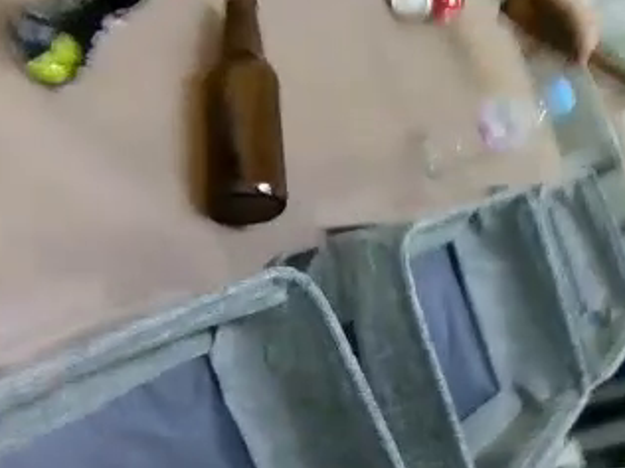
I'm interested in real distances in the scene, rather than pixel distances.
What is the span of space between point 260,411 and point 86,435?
12.3 centimetres

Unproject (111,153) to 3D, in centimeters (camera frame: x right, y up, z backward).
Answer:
(-12.9, 5.4, -45.0)

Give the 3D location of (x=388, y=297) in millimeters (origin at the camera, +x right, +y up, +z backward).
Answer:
(48, -40, -455)

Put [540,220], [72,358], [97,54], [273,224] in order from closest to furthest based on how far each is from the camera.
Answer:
[72,358], [97,54], [273,224], [540,220]

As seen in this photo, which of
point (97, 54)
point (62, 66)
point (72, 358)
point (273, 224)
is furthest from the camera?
point (273, 224)

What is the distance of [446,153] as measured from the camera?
0.793 metres

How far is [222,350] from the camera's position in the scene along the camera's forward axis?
43.8 cm

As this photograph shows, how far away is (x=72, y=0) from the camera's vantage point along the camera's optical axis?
15.16 inches

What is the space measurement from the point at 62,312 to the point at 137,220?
0.086m

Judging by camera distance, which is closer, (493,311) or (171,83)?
(171,83)

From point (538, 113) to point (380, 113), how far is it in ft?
0.518

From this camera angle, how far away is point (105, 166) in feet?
1.452

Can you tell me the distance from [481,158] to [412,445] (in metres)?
0.478

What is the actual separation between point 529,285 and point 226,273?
34.2 centimetres

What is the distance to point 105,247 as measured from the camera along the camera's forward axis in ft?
1.386

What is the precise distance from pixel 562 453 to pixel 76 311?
885 millimetres

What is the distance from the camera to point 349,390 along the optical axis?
0.425 metres

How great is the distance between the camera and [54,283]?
0.388m

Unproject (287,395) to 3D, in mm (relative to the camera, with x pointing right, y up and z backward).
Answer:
(-17, -104, -455)

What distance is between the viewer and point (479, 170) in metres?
0.841

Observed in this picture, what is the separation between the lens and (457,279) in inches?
27.33

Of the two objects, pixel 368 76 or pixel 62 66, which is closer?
pixel 62 66

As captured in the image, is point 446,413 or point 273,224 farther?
point 273,224
